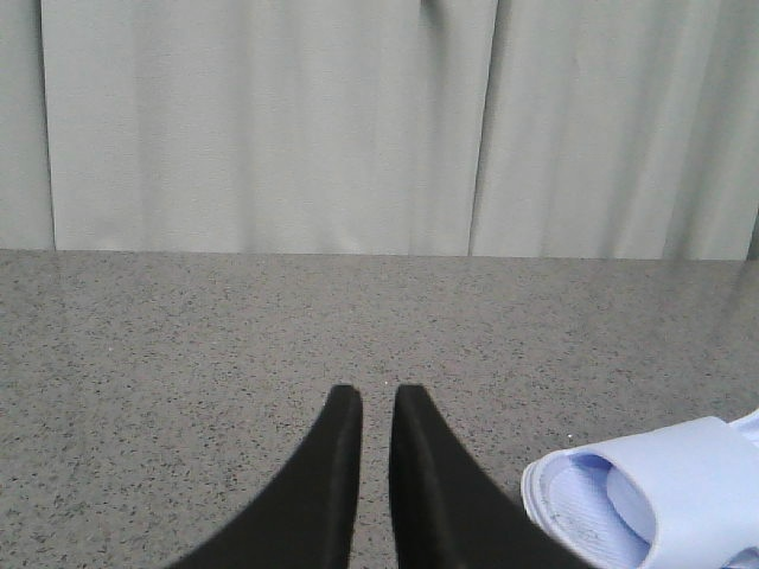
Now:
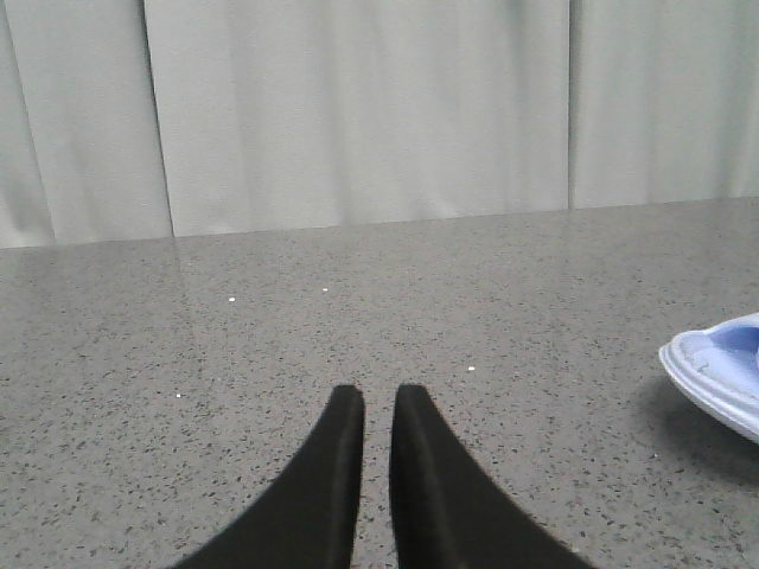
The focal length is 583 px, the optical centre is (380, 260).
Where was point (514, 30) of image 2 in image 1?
[436, 79]
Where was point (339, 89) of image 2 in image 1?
[254, 111]
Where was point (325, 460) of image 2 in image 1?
on the gripper
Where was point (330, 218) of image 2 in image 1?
[231, 241]
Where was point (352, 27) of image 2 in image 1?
[274, 51]
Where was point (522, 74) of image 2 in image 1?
[439, 122]
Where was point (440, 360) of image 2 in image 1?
hidden
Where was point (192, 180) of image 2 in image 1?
[81, 189]
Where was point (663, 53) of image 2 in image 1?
[571, 119]
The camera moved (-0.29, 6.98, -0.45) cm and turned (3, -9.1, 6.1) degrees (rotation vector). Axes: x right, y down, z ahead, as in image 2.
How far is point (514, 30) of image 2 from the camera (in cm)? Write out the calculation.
Match in image 1: (436, 79)
Lens distortion: small
Without the rotation = (436, 79) rotated by (-3, 9.1, -6.1) degrees = (512, 98)
Shift in y = 98 - 30 = 68 px
Pixels from centre = 98 - 260 = -162 px
Depth = (focal length * move down - pixels from centre * move ahead) / shift = (583 * 6.98 - (-162) * (-0.45)) / 68 = (4069.34 - 72.9) / 68 = 3996.44 / 68 = 58.8 cm
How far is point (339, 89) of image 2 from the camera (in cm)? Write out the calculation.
Match in image 1: (254, 111)
Lens distortion: small
Without the rotation = (254, 111) rotated by (-3, 9.1, -6.1) degrees = (336, 155)
Shift in y = 155 - 89 = 66 px
Pixels from centre = 155 - 260 = -105 px
Depth = (focal length * move down - pixels from centre * move ahead) / shift = (583 * 6.98 - (-105) * (-0.45)) / 66 = (4069.34 - 47.25) / 66 = 4022.09 / 66 = 60.9 cm
